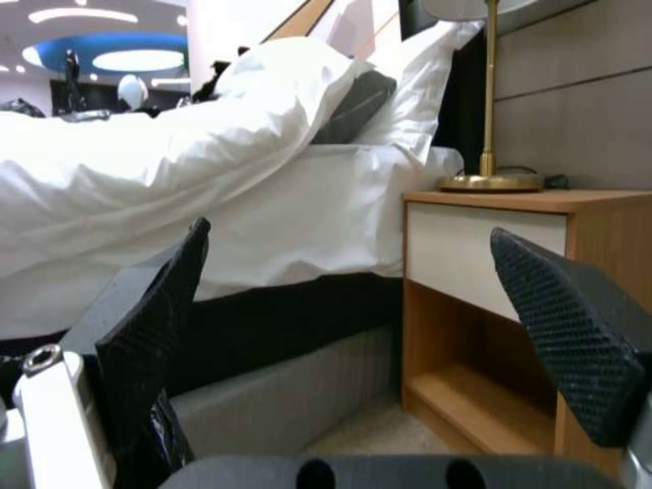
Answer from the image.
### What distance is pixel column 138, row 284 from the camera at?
About 8.9 cm

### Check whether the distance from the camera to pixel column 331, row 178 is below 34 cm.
No

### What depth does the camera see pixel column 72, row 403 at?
About 6.1 cm

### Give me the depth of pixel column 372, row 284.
About 78.7 cm

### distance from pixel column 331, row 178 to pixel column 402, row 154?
About 19.4 cm

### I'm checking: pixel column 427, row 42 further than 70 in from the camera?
No

